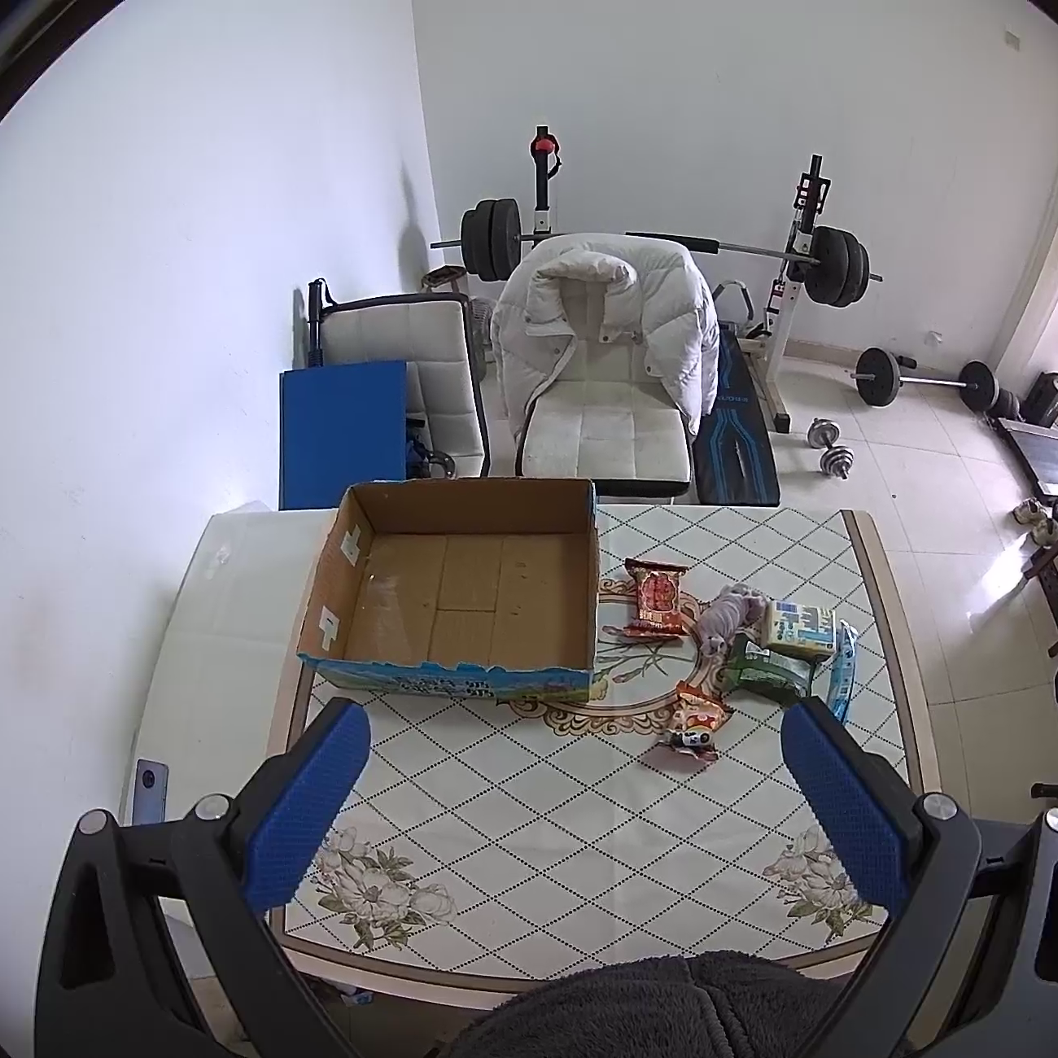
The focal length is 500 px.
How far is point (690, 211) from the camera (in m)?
1.64
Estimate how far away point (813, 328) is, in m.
2.06
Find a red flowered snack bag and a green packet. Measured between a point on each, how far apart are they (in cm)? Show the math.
Red flowered snack bag: at (658, 618), depth ≈ 59.3 cm
Green packet: at (749, 662), depth ≈ 54.1 cm
Difference in the image plane ≈ 11.0 cm
Depth difference = 59.3 - 54.1 = 5.2 cm
Total distance = sqrt(difference in the image plane^2 + depth difference^2) = sqrt(11.0^2 + 5.2^2) = 12.2 cm
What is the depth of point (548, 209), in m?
1.43
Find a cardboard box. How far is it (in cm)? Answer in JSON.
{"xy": [464, 585], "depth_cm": 63.9}
